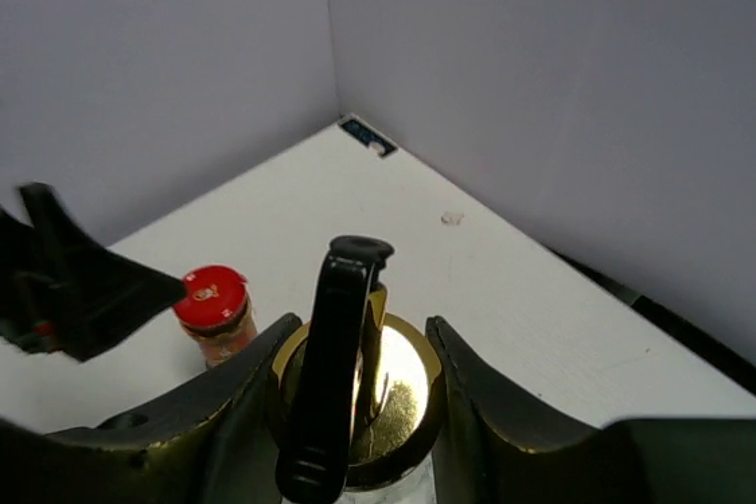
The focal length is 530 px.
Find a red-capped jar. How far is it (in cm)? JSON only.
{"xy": [214, 313], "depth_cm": 45.9}
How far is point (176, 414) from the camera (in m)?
0.078
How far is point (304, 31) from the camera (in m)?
0.756
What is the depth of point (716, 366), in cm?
59.2
